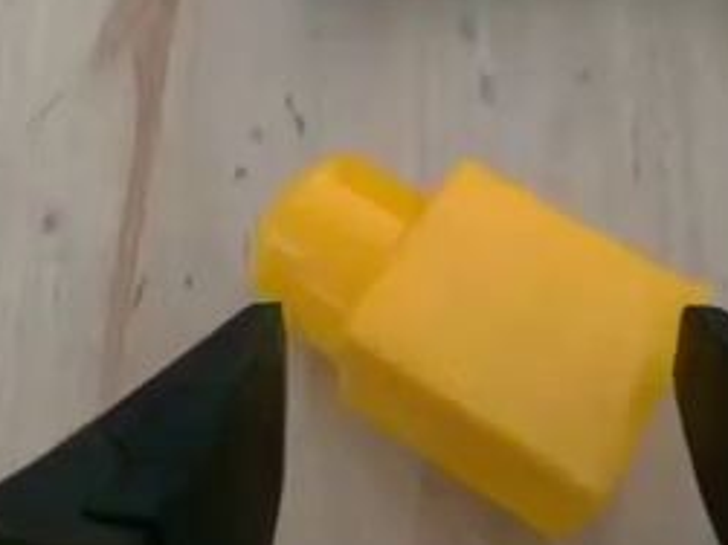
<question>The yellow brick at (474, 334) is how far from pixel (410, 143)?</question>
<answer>49 mm</answer>
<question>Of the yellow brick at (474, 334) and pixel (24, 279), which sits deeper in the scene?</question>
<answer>pixel (24, 279)</answer>
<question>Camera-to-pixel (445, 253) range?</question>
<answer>125 mm</answer>
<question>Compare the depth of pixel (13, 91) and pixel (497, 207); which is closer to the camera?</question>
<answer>pixel (497, 207)</answer>
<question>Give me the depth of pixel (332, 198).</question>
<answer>134 mm</answer>
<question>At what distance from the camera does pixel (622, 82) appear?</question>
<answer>162 mm</answer>
